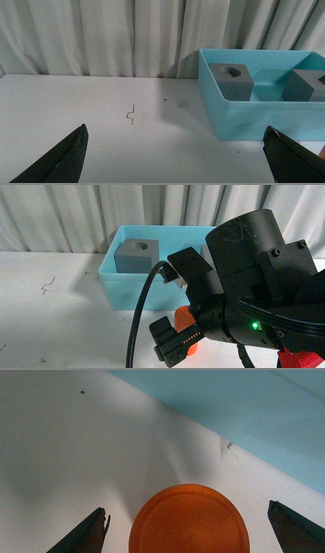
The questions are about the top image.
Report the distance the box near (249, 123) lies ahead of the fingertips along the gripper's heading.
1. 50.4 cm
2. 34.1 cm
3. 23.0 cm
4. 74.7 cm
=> 3. 23.0 cm
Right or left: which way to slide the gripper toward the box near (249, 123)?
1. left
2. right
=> 2. right
